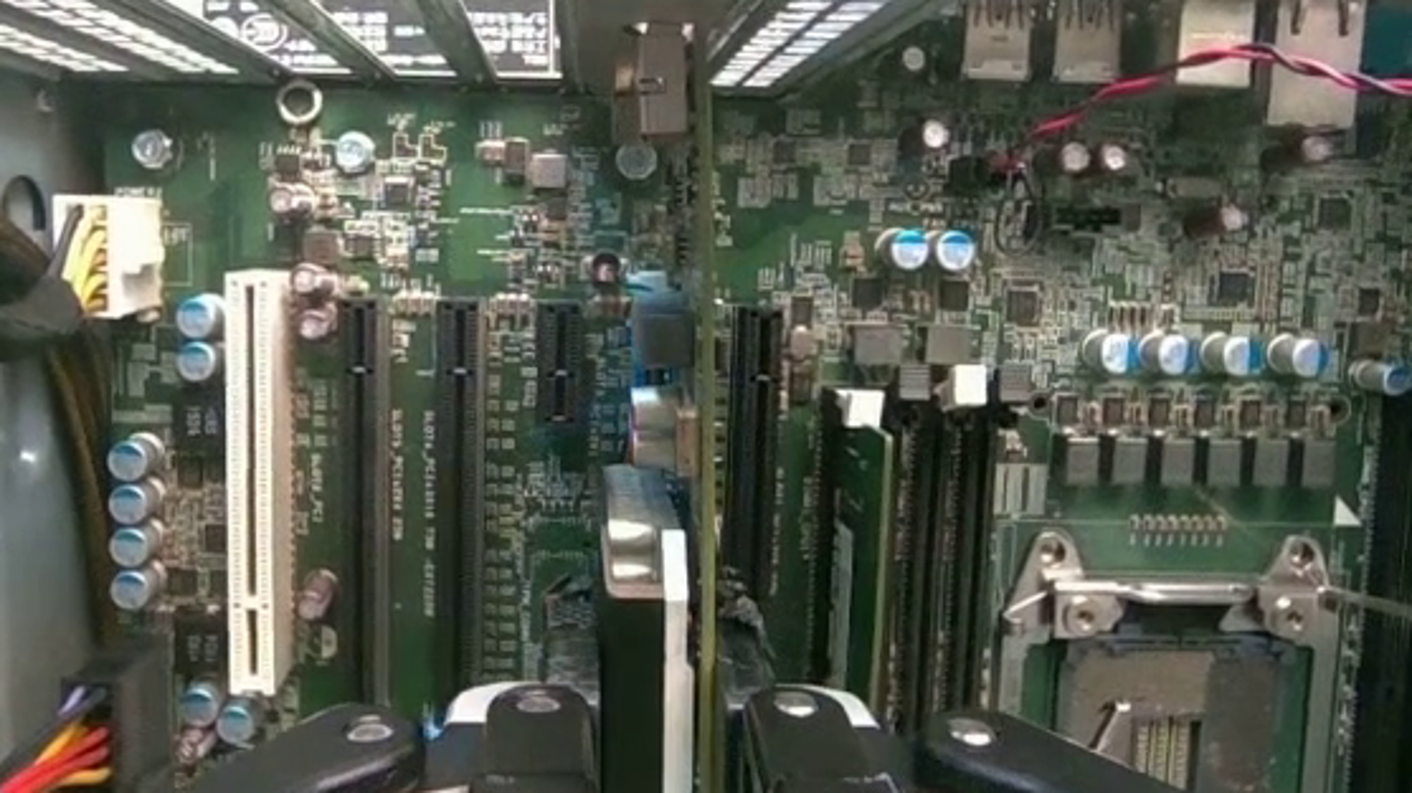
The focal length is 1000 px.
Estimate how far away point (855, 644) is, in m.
0.194
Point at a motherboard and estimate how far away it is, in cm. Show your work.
Location: (1048, 401)
Edge pixels: (115, 365), (1375, 450)
Size in the image = √((1375 - 115)² + (450 - 365)²) = 1263 px
True size ≈ 27.3 cm
Distance = focal length × true size / size in the image = 1000 × 27.3 / 1263 = 21.6 cm
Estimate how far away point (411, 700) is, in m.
0.216
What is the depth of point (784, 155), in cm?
20.9
